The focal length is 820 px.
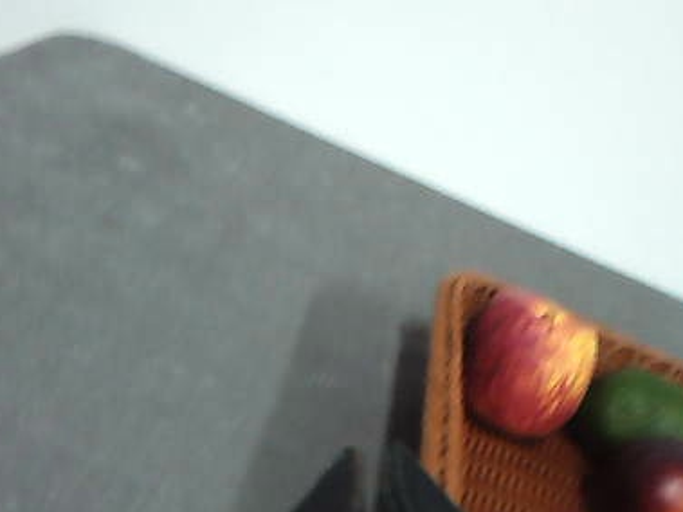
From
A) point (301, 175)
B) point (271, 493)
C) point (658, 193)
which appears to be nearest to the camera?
point (271, 493)

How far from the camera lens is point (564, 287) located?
69.4 centimetres

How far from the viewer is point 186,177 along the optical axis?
58.2 centimetres

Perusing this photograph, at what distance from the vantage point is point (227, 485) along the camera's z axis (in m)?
0.346

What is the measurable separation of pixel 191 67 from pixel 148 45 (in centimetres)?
4.1

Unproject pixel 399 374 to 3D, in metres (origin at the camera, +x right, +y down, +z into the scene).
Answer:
(0.033, 0.068, 0.469)

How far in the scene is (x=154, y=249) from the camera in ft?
1.580

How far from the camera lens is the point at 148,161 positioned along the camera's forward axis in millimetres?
581

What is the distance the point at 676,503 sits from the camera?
1.215ft

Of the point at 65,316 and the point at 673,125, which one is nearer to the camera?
the point at 65,316

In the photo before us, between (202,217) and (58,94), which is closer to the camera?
(202,217)

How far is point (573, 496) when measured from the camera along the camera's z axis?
16.46 inches

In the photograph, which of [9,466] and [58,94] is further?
[58,94]

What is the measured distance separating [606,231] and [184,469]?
539 millimetres

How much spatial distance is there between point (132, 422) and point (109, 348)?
0.049 m

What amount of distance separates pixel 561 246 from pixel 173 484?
0.528 meters

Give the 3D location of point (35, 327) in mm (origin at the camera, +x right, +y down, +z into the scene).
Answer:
(-141, 33, 383)

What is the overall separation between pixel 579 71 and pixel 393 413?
0.402m

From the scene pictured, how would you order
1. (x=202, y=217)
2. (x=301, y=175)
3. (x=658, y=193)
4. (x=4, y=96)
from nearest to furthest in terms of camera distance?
1. (x=202, y=217)
2. (x=4, y=96)
3. (x=301, y=175)
4. (x=658, y=193)

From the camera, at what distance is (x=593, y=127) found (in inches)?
28.40

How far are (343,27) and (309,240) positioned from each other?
229 millimetres

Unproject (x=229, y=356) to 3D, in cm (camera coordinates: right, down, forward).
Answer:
(-5.7, 5.2, 42.3)

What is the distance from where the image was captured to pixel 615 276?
0.762 metres
